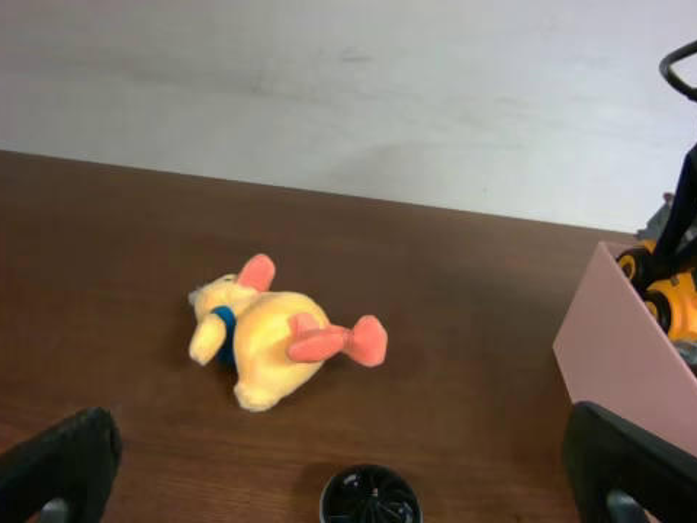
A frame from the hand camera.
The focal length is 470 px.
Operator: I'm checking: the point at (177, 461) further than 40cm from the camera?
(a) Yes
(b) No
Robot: b
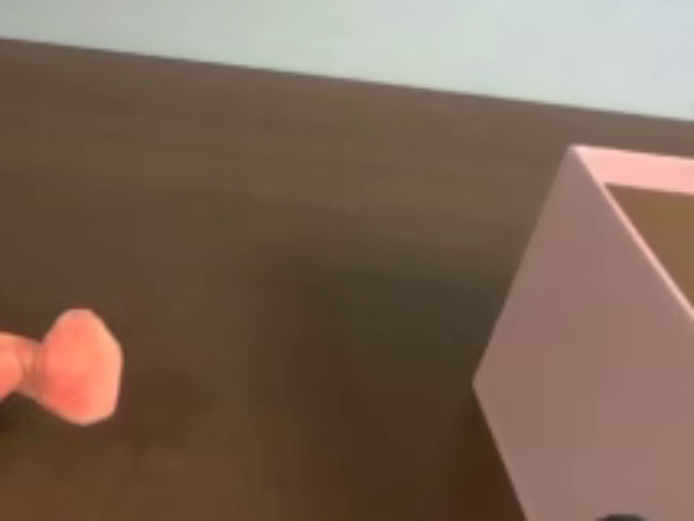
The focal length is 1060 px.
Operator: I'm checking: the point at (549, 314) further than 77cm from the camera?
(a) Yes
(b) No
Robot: b
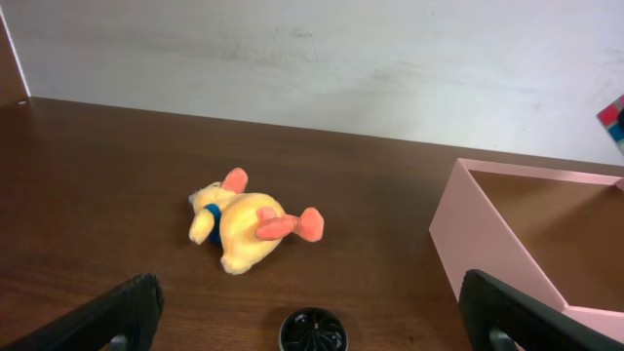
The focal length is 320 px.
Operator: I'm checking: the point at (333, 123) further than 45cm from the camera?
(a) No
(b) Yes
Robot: b
